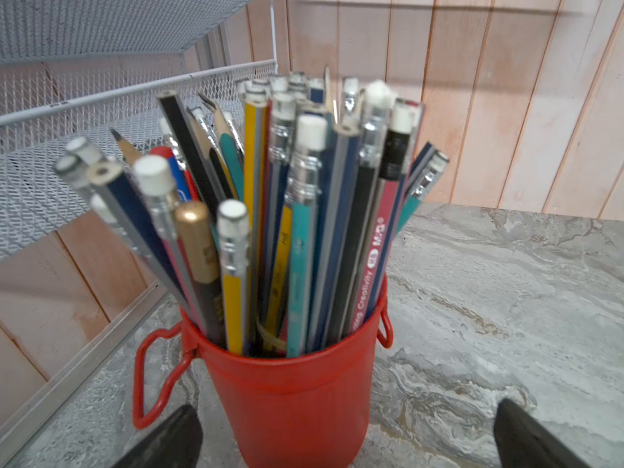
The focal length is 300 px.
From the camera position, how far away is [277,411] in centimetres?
12.3

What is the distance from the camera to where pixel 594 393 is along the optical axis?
0.19 m

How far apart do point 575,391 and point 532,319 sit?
6.3 cm

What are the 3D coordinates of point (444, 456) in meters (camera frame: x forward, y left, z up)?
(0.170, -0.082, -0.128)

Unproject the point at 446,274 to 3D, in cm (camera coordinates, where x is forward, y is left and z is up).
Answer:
(29.8, -14.2, -4.0)

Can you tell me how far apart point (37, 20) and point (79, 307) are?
21.1 cm

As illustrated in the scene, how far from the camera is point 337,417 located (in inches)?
5.34

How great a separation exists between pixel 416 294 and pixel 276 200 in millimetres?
217

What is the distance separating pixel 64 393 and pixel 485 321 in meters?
0.33

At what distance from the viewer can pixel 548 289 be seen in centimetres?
26.9

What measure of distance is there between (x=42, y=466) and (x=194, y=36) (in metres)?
0.35

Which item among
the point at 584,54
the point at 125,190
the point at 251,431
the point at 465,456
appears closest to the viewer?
the point at 125,190

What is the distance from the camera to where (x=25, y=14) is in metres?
0.20

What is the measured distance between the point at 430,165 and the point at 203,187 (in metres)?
0.09

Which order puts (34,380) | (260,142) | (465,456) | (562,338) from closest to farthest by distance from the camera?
1. (260,142)
2. (465,456)
3. (562,338)
4. (34,380)

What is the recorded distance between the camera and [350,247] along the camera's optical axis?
0.09m

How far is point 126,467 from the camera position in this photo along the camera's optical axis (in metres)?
0.07

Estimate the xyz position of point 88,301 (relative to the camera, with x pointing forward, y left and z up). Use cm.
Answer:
(30.6, 20.7, -6.0)

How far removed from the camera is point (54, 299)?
282 mm

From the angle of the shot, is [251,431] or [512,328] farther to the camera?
[512,328]

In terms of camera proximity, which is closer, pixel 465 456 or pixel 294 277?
pixel 294 277

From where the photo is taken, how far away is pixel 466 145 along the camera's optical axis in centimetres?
38.8

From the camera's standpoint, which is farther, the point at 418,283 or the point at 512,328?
the point at 418,283
